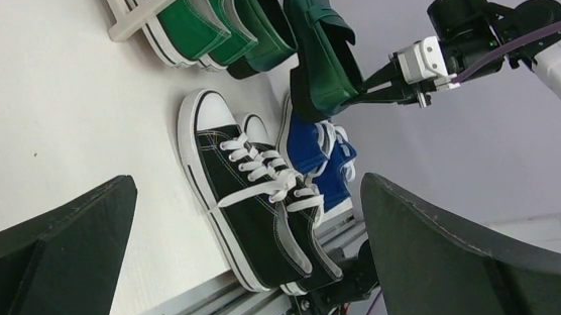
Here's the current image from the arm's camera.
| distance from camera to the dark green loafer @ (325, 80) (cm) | 58.8 |
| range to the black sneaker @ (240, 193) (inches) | 17.6 |
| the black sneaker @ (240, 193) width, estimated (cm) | 8.9 |
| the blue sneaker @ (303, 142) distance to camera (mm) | 629 |
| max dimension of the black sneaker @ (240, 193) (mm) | 247 |
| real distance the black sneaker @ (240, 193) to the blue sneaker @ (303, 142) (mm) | 214 |
